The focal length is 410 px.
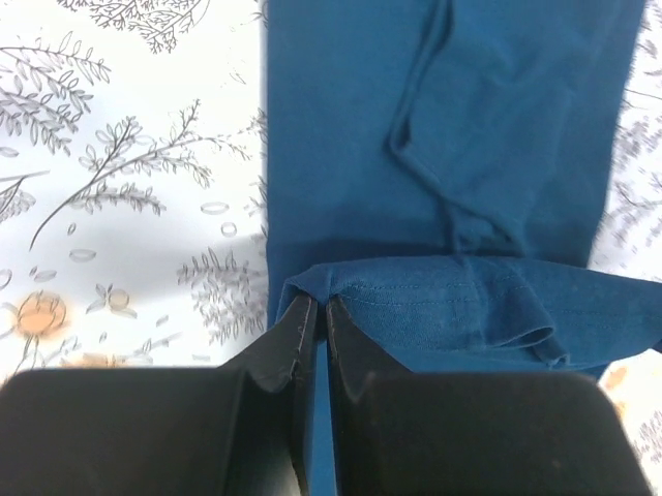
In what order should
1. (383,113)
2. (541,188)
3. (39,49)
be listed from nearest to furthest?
1. (39,49)
2. (383,113)
3. (541,188)

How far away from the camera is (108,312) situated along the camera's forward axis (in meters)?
0.172

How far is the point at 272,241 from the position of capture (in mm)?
183

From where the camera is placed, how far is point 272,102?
0.167 meters

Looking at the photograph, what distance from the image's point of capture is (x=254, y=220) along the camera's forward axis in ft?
0.594

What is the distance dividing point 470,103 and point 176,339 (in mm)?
172

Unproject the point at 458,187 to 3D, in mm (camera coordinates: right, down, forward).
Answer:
(63, -30, 189)

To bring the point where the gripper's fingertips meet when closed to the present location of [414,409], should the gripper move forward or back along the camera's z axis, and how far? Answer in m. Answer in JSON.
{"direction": "back", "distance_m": 0.118}

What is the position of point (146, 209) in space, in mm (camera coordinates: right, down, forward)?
(-72, -17, 165)

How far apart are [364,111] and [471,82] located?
5.2 centimetres

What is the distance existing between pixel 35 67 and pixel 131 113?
33mm

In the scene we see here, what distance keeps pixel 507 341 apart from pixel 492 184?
7.5cm

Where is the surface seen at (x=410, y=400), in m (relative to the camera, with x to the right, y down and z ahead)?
(0.007, 0.012, 0.032)

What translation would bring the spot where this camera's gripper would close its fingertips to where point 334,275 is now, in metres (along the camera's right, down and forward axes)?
(0.006, -0.009, 0.001)

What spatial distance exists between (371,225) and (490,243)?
0.208ft

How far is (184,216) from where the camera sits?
17.1 centimetres

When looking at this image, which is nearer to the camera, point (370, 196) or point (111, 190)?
point (111, 190)

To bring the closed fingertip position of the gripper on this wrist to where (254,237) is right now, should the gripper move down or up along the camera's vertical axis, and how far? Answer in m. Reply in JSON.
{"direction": "up", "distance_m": 0.025}

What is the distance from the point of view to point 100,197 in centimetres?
15.9

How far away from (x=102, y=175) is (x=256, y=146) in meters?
0.061

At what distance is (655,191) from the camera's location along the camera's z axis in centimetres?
26.0

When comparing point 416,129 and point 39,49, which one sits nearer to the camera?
point 39,49

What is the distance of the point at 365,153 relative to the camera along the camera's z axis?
0.179m

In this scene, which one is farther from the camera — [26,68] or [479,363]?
[479,363]

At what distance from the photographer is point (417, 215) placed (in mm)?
193

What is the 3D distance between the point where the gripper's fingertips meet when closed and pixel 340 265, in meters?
0.017

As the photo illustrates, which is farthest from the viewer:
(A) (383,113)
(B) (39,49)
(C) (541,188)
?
(C) (541,188)
